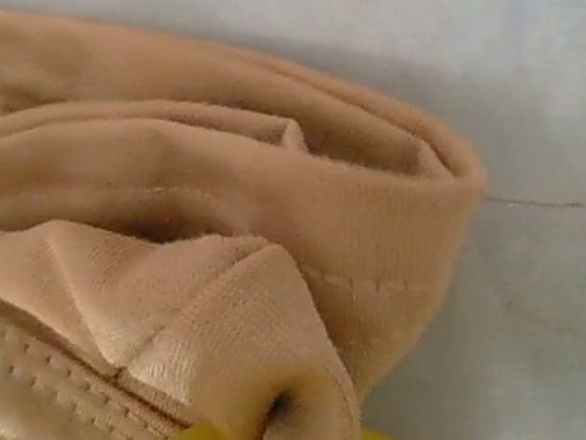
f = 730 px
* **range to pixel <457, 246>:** 9.5 cm
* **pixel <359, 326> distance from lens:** 9.5 cm
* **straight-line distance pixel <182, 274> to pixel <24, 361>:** 3.1 cm
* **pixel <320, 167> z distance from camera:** 9.1 cm
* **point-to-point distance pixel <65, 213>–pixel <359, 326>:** 4.7 cm
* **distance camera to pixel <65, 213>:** 10.7 cm
